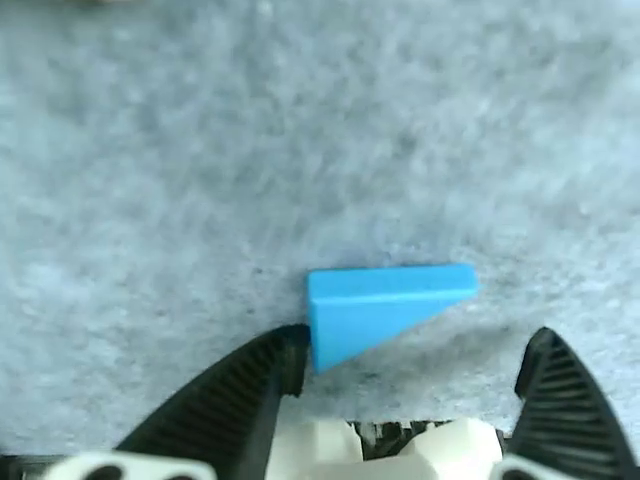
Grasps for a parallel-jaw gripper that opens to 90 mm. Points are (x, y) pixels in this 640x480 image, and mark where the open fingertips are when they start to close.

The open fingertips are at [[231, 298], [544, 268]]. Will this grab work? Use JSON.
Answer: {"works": true}

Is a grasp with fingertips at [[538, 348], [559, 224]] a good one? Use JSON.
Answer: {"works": false, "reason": "misses"}

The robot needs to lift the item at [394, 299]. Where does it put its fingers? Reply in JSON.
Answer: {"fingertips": [[378, 372], [388, 187]]}

